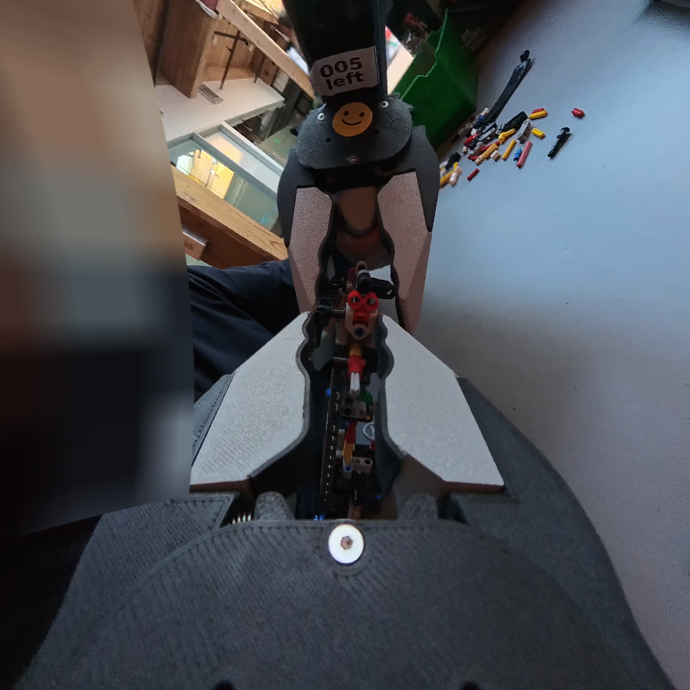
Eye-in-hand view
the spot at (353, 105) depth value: 18 cm.
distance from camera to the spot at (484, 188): 33 cm.
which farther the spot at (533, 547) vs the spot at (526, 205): The spot at (526, 205).
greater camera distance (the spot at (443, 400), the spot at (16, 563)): The spot at (16, 563).
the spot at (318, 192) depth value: 18 cm.
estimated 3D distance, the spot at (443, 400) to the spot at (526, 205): 26 cm.
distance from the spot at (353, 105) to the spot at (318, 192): 6 cm.
